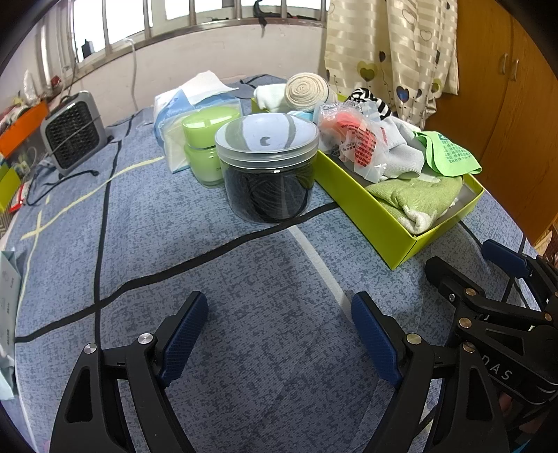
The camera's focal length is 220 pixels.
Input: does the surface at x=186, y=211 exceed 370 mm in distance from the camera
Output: Nope
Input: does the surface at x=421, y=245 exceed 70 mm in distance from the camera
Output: Yep
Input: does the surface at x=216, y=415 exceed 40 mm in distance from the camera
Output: Yep
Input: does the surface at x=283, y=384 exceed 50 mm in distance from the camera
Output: Yep
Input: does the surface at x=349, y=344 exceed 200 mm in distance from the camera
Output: Nope
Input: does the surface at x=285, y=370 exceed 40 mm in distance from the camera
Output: Yep
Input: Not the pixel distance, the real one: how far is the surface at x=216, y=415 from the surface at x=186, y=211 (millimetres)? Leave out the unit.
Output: 145
